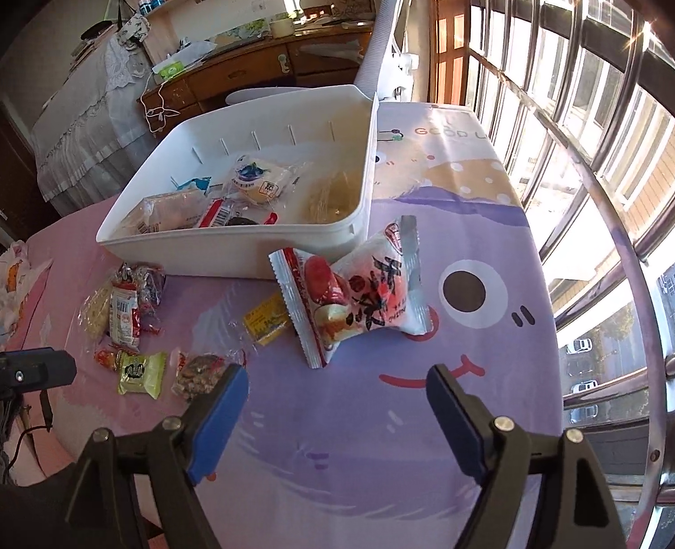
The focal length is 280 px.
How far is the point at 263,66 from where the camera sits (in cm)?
85.2

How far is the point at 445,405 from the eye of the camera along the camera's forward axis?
85 mm

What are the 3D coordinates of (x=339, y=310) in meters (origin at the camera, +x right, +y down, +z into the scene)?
(0.001, 0.022, 0.170)

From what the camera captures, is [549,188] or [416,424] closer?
[416,424]

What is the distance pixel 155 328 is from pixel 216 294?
8.6 centimetres

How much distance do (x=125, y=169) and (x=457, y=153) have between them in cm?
173.1

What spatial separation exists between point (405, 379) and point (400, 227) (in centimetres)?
11.4

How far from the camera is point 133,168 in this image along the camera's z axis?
1.192m

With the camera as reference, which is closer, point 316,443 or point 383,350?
point 316,443

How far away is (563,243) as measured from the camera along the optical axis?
0.973ft

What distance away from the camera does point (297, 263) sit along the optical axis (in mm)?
181

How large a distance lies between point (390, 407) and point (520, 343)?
0.123 metres

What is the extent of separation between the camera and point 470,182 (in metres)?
0.288

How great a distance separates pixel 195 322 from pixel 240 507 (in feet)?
0.603

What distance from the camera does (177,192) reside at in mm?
264

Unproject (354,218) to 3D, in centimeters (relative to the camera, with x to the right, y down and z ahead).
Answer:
(1.1, -3.5, 16.8)

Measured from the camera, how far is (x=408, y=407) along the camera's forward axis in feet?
0.598

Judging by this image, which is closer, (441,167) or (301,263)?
(301,263)

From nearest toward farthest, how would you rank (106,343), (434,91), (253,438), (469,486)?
(469,486)
(253,438)
(106,343)
(434,91)

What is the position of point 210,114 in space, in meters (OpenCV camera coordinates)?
(-0.189, -0.245, 0.332)

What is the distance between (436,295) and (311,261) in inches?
4.57

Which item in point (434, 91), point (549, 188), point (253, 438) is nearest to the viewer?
point (253, 438)

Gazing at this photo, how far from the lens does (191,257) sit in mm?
231
